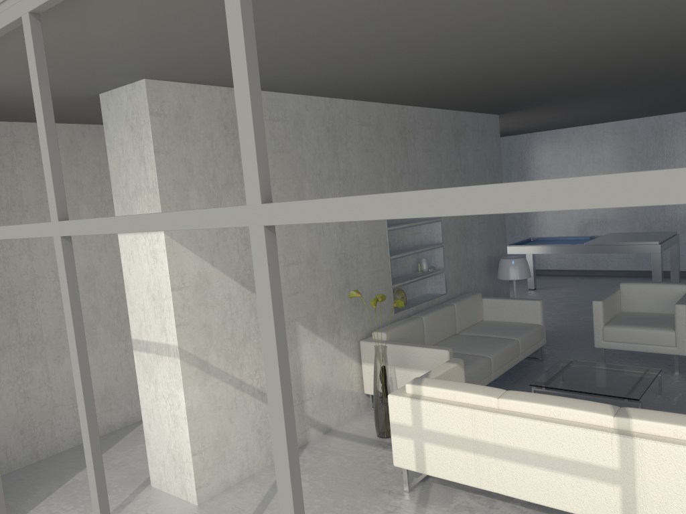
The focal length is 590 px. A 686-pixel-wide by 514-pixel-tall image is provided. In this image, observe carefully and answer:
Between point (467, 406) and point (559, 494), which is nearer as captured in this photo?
point (559, 494)

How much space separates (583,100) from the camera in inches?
242

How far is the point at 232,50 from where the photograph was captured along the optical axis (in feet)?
4.33

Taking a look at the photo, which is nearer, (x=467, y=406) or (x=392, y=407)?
(x=467, y=406)

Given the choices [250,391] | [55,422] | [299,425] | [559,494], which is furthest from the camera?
[55,422]

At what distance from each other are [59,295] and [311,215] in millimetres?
3946

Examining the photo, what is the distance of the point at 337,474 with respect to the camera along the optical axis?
3.78 metres

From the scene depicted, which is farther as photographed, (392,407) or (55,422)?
(55,422)

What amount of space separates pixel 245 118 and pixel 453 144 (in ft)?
16.2

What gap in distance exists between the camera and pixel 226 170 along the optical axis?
373cm

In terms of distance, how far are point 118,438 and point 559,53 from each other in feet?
13.9

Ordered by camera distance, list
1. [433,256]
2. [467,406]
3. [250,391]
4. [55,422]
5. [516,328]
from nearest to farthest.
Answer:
[467,406] < [250,391] < [55,422] < [516,328] < [433,256]

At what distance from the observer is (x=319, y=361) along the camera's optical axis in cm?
442

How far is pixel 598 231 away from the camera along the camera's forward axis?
32.1 feet

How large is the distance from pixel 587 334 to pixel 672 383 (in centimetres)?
167

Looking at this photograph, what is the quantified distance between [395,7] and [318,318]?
2.51 metres

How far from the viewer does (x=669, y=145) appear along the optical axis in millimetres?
8964

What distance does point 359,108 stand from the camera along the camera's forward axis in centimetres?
480

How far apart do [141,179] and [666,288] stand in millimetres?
4737

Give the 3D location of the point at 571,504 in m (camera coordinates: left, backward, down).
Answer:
(-1.09, -2.84, 1.19)

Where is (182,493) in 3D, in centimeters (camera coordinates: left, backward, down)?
(98, -364, 145)

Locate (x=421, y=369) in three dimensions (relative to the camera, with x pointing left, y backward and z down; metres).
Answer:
(-0.58, -4.41, 0.84)

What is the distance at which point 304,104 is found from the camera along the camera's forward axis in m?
4.29
